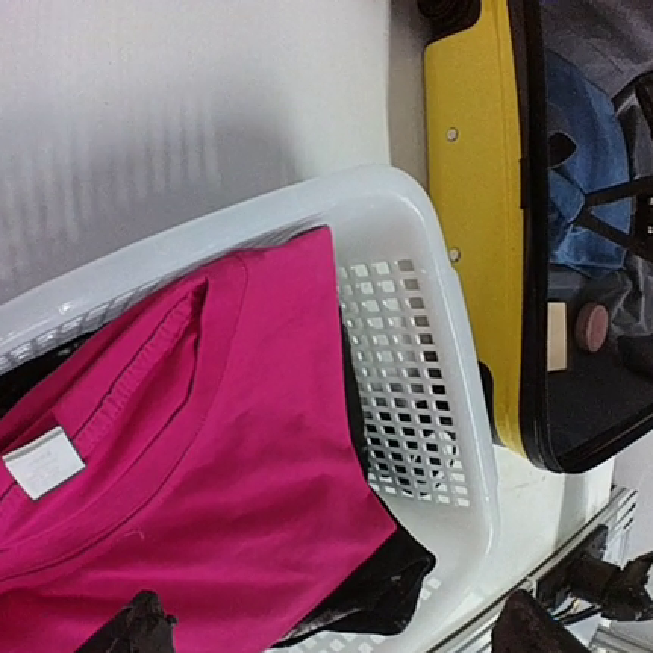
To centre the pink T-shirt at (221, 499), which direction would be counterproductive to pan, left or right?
right

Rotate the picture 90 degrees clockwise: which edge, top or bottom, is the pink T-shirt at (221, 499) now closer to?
top

